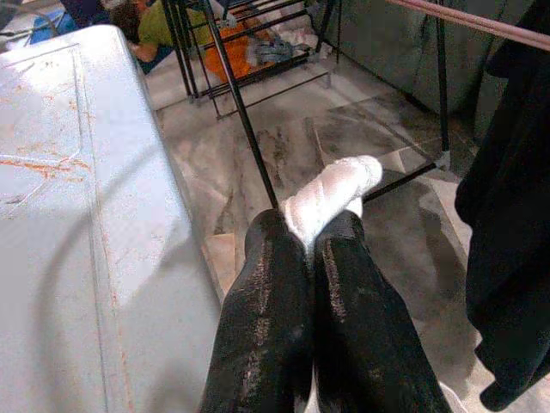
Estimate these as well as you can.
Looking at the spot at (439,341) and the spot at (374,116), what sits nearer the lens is the spot at (439,341).
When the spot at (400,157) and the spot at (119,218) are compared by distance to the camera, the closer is the spot at (119,218).
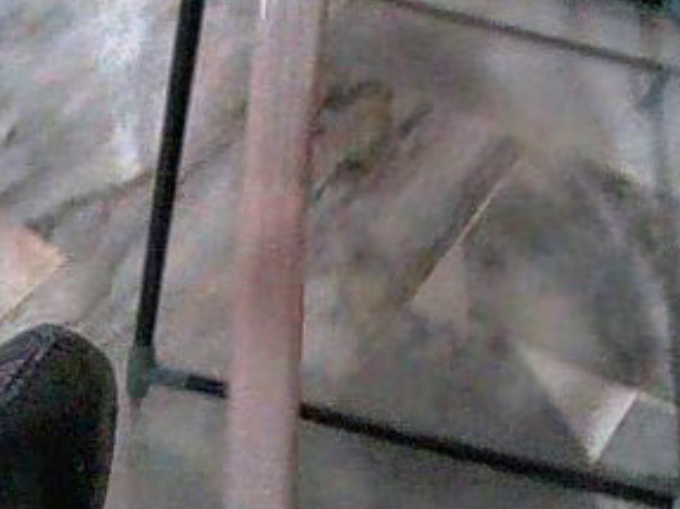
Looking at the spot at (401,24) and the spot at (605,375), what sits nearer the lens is the spot at (605,375).
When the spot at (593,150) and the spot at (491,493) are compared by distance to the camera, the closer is the spot at (491,493).
